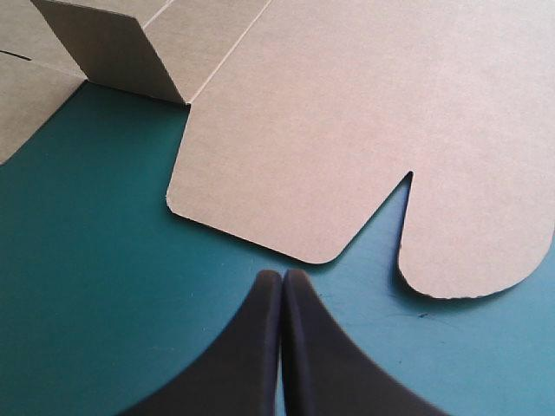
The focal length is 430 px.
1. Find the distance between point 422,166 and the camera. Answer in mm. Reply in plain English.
In camera coordinates, point 422,166 has a depth of 313 millimetres.
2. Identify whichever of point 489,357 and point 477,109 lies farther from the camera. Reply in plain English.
Of point 489,357 and point 477,109, the one sitting further away is point 477,109.
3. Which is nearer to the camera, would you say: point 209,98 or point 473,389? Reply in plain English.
Depth-wise, of point 209,98 and point 473,389, the nearer is point 473,389.
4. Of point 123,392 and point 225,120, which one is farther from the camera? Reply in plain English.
Given point 225,120 and point 123,392, the farther one from the lens is point 225,120.
